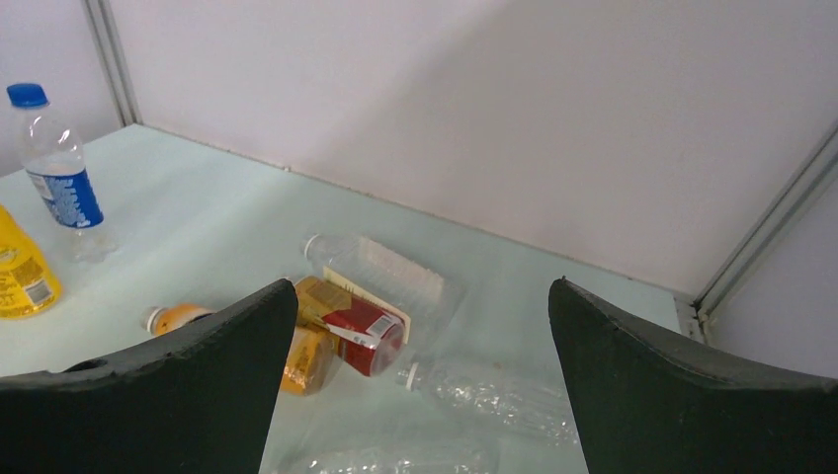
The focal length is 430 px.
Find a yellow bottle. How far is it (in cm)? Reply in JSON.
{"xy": [30, 286], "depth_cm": 47.2}
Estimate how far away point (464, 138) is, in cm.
70.4
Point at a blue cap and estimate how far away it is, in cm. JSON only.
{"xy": [27, 96], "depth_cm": 45.0}
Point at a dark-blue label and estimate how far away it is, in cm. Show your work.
Pixel: (65, 190)
Edges: (47, 204), (91, 187)
Span in pixels = √((91 − 47)² + (204 − 187)²) = 47 px
True span ≈ 5.4 cm
Distance from the camera = focal length × true span / span in pixels = 430 × 5.4 / 47 = 49.4 cm
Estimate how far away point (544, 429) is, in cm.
48.4
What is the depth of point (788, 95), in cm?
53.8
